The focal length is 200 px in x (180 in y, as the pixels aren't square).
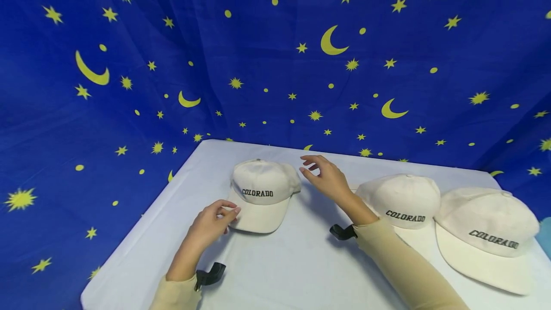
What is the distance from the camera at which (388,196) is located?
49.2cm

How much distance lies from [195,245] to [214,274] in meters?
0.085

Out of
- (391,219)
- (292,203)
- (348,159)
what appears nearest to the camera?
(391,219)

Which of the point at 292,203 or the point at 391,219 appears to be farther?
the point at 292,203

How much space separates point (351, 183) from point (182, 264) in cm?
48.1

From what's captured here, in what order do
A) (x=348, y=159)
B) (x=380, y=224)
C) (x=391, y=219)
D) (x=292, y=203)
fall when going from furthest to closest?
1. (x=348, y=159)
2. (x=292, y=203)
3. (x=391, y=219)
4. (x=380, y=224)

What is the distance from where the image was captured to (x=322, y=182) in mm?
463

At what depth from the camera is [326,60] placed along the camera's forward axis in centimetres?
52.5

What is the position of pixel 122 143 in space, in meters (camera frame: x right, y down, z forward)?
(-0.345, -0.030, 0.455)

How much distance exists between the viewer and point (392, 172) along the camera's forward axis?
0.657 metres

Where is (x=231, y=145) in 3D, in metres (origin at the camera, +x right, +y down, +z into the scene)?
(-0.178, -0.044, 0.795)

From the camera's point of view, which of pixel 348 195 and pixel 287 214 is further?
pixel 287 214

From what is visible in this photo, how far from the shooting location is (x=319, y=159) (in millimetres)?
500

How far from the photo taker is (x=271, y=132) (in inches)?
28.87

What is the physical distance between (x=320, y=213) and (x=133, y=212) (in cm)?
50.2

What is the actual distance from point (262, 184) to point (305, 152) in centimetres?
27.0

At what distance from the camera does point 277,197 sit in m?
0.551

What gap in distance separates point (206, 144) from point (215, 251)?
0.445 metres

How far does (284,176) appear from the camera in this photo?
0.550 m

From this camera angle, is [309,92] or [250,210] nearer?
[250,210]

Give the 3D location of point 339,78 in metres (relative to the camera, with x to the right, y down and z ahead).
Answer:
(0.170, -0.233, 0.556)

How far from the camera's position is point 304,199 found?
0.598 meters

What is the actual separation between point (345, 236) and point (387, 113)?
0.404m
